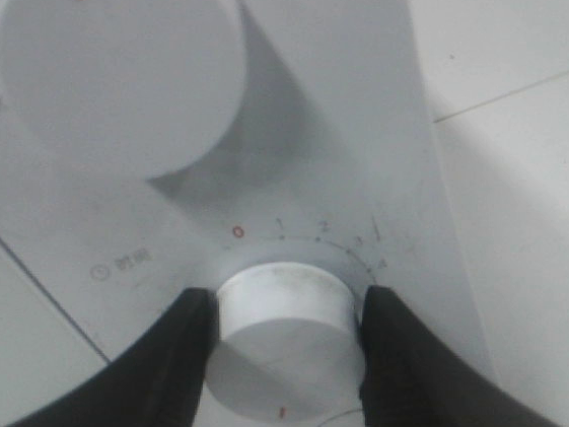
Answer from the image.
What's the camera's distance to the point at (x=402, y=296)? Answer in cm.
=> Roughly 12.6 cm.
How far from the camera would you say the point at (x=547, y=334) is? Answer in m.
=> Roughly 0.217 m.
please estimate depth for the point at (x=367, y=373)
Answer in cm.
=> Roughly 11.4 cm.
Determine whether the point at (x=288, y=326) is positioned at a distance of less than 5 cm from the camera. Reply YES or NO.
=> NO.
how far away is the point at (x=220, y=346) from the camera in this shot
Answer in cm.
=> Roughly 10.8 cm.
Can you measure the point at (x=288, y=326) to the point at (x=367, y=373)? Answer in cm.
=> Roughly 2.2 cm.
